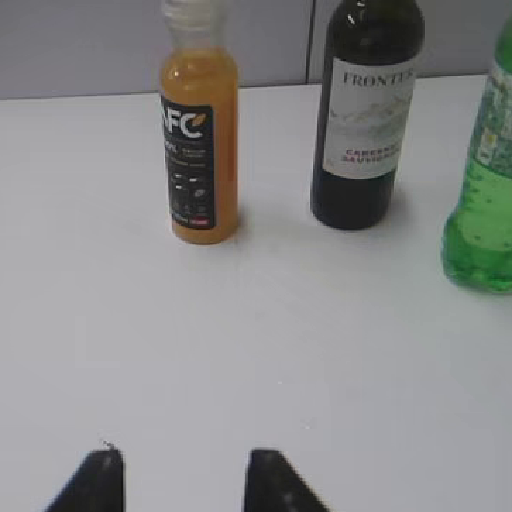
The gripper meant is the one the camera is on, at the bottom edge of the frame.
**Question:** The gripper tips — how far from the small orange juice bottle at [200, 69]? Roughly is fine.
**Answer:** About 36 centimeters.

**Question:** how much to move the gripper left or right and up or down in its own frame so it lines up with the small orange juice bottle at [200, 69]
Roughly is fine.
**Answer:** Right: 2 centimeters; up: 7 centimeters.

